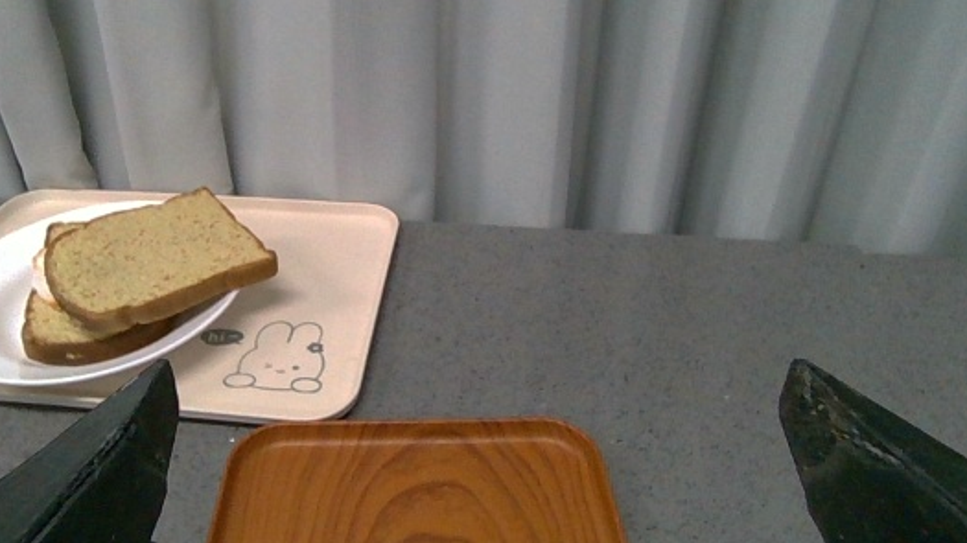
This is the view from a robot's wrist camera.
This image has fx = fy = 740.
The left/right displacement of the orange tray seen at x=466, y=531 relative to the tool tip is 0.026 m right.
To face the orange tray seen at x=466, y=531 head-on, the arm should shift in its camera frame down.
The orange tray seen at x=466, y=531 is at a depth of 0.405 m.
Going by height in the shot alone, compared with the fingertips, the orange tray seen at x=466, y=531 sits lower.
